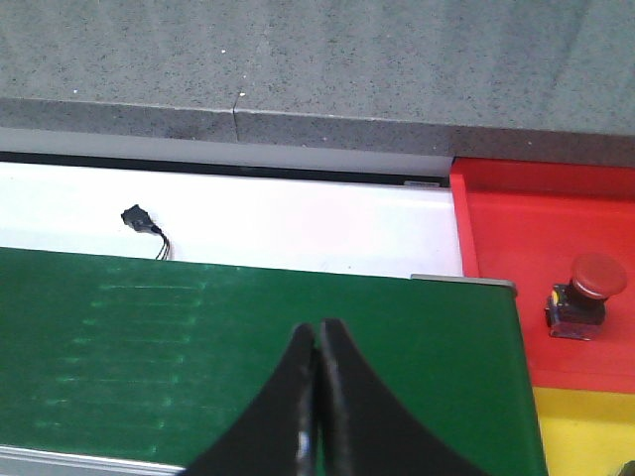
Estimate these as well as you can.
- forward distance from fingertips along the gripper's pointing direction to the yellow tray at pixel (587,426): 18 centimetres
- forward end effector travel left to the red tray at pixel (528,215): 37 centimetres
- lateral gap from the fingertips to the red tray at pixel (528,215): 22 centimetres to the right
- the yellow tray at pixel (587,426) vertical alignment error from the gripper's centerline, hand camera: 19 centimetres down
- the yellow tray at pixel (587,426) horizontal side vs hand: Right
